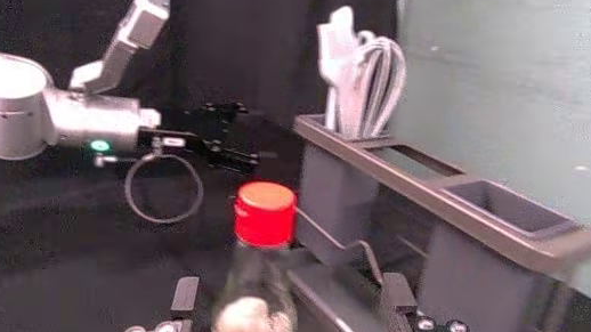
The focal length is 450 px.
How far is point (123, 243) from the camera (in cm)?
46.0
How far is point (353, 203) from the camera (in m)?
0.38
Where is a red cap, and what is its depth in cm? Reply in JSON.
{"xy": [265, 203], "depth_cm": 22.1}
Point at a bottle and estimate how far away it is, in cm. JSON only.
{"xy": [254, 314], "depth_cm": 21.7}
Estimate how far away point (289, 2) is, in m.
0.94
